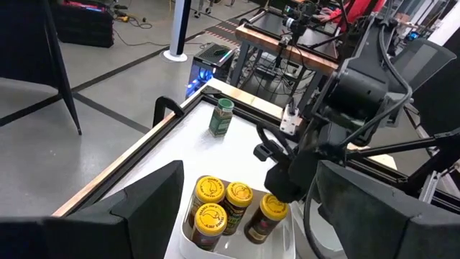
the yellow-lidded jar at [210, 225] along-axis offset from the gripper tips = 0.182 m
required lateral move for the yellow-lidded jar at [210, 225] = left
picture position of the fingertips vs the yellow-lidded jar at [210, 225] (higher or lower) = higher
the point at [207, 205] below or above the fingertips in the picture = below
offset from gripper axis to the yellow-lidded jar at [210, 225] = left by 0.043 m; down by 0.195 m
